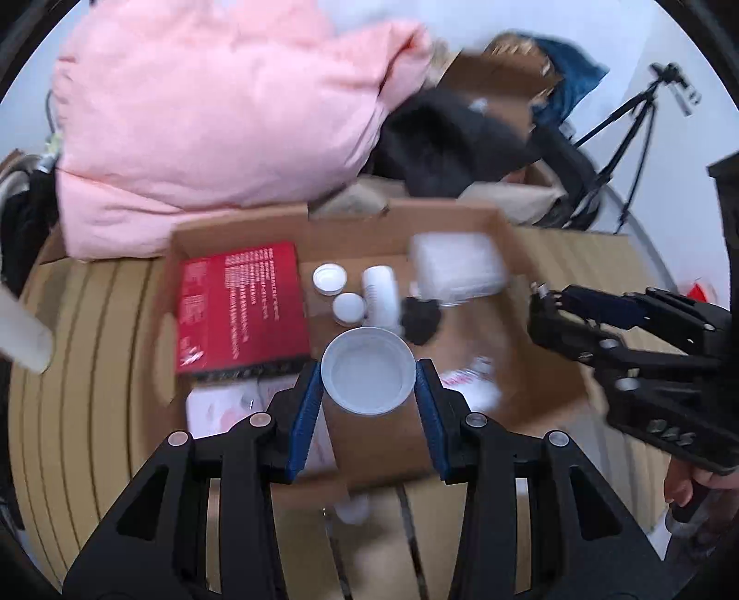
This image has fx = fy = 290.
Estimate the offset from the camera to the round white plastic lid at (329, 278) in mm, expressed along x right, y down, z forward.
Answer: -32, -16, 240
